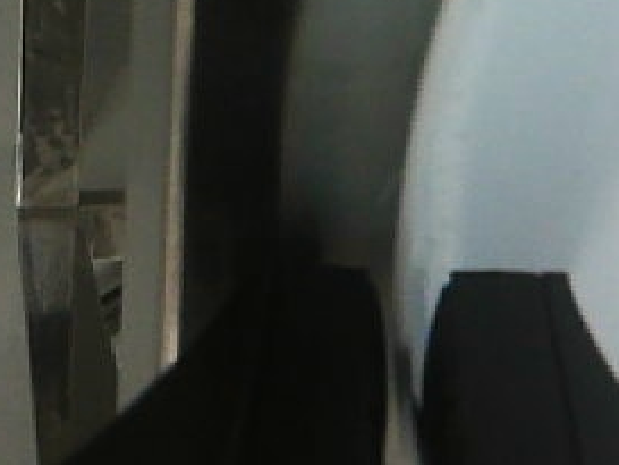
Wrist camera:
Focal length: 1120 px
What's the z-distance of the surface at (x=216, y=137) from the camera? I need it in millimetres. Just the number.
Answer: 117
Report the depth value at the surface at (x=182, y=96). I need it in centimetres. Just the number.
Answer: 11.5
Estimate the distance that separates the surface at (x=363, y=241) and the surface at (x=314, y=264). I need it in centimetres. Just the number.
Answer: 0.6
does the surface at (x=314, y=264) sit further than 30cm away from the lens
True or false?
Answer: false
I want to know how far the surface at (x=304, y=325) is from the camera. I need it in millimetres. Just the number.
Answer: 99
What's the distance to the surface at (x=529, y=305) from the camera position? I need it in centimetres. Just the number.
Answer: 10.1
